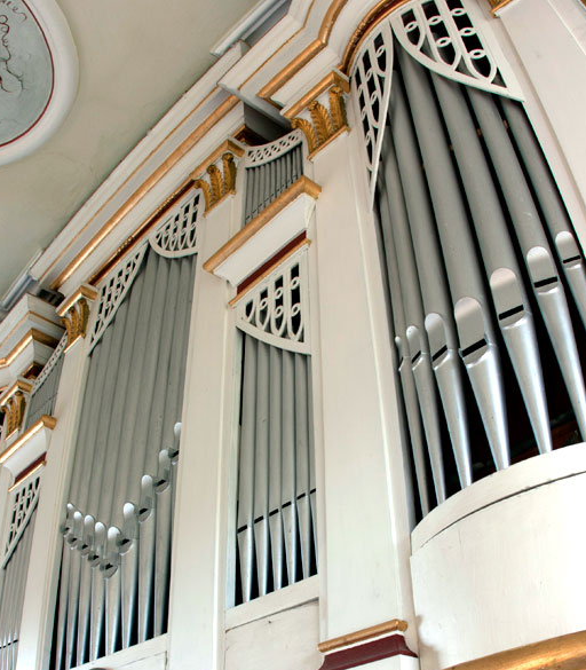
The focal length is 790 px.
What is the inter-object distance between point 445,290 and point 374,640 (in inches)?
46.5

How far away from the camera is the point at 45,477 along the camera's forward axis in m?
4.92

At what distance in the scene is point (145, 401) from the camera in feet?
13.9

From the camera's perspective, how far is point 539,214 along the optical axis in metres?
2.71

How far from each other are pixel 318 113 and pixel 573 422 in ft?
6.70

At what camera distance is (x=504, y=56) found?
10.4ft

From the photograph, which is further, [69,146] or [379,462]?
[69,146]

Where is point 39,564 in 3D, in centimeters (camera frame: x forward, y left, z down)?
(445, 144, 130)

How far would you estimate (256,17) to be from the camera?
4667mm

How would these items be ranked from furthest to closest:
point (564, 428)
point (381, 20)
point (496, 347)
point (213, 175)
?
1. point (213, 175)
2. point (381, 20)
3. point (564, 428)
4. point (496, 347)

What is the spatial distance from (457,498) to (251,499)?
115 cm

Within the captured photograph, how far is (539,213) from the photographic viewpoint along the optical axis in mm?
2719

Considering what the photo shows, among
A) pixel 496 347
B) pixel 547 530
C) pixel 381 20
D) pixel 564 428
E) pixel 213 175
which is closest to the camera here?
pixel 547 530

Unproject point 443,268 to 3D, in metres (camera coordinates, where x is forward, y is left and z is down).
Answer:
(2.85, -0.54, -0.24)

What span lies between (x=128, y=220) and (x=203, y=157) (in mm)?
796

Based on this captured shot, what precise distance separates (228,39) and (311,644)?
3.57 m

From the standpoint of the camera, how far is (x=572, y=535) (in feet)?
6.38

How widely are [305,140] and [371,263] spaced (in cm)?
131

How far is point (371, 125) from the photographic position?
362 cm

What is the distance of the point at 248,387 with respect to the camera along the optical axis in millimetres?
3581

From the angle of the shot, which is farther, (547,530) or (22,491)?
(22,491)

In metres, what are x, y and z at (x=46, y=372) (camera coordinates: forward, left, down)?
(5.89, 1.86, 0.28)

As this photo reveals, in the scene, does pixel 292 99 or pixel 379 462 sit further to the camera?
pixel 292 99
